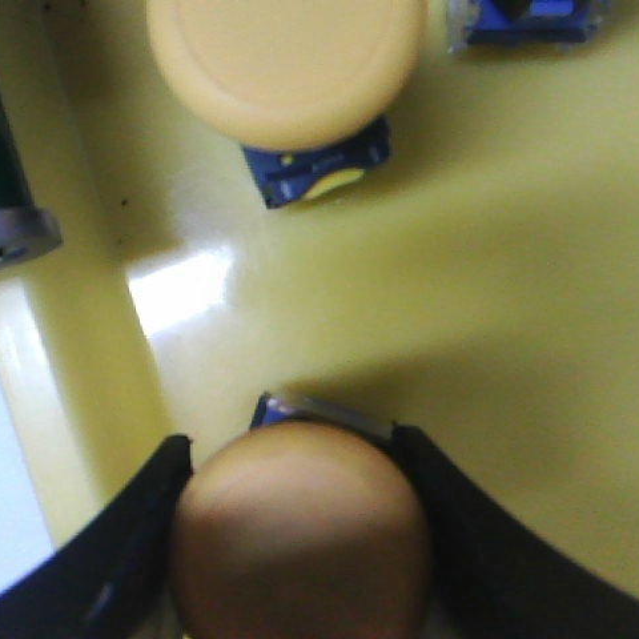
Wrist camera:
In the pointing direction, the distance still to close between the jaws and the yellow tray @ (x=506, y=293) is 57 mm.
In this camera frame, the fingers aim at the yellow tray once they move up.
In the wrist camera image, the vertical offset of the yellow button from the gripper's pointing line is 69 mm up.
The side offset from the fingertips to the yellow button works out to 3 mm left.
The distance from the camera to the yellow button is 88 mm.
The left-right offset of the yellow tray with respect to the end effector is 51 mm right.
